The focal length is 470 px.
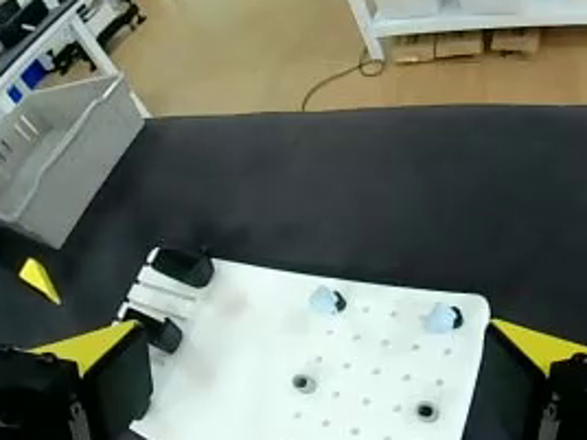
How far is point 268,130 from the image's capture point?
476mm

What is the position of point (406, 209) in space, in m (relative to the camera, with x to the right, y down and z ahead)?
(0.084, -0.008, 0.339)

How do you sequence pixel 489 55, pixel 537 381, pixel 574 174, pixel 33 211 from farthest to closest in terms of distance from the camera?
pixel 489 55 > pixel 33 211 > pixel 574 174 > pixel 537 381

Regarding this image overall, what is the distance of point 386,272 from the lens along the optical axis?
12.41 inches

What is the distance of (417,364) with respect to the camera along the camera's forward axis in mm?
260

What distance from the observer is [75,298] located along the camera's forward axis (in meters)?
0.447

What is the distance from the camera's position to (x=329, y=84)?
1.826m

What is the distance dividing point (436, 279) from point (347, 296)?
6.1 centimetres

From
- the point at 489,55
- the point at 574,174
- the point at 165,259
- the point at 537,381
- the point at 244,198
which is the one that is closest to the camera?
the point at 537,381

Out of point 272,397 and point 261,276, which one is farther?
point 261,276

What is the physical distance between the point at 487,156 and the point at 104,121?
44.9 cm

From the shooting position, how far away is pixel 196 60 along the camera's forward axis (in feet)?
8.248

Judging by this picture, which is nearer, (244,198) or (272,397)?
(272,397)

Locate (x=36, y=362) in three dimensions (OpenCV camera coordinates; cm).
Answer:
(-4.9, 2.8, 7.5)

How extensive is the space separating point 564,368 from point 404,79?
170.7 centimetres

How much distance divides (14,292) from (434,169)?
51.3 centimetres

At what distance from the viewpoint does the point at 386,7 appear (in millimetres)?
1579

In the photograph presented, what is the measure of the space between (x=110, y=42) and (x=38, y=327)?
3.667m

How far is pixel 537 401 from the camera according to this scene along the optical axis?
0.073 metres

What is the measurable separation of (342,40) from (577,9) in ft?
3.484

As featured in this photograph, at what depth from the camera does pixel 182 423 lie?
30.2 cm

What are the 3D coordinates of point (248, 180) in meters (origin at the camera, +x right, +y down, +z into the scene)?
(-0.043, -0.037, 0.441)

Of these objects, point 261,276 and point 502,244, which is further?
point 261,276
